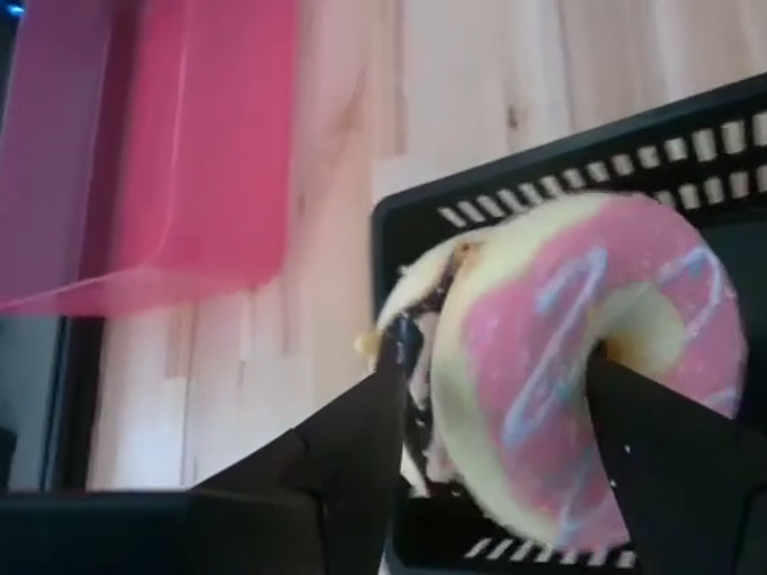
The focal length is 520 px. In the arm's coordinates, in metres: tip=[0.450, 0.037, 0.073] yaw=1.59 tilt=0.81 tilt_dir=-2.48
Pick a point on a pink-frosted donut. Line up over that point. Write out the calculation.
Pink-frosted donut: pixel (593, 272)
Going straight down, the gripper lands at: (505, 383)
Offset right in the image ≈ 0.021 m
Offset up in the image ≈ 0.021 m
Image right, in the arm's axes = (cos(yaw), sin(yaw)) = (cos(1.59), sin(1.59)) = (-0.019, 1.000)
Image up, in the arm's axes = (-sin(yaw), cos(yaw)) = (-1.000, -0.019)
Move = offset right · image right + offset up · image up = 0.021 · (-0.019, 1.000) + 0.021 · (-1.000, -0.019) = (-0.021, 0.021) m
New position = tip + move = (0.450, 0.037) + (-0.021, 0.021) = (0.429, 0.058) m
Length of the move = √((-0.021)² + 0.021²) = 0.030 m
Lined up to begin with (within 0.02 m)? 0.030 ≥ 0.02, so no
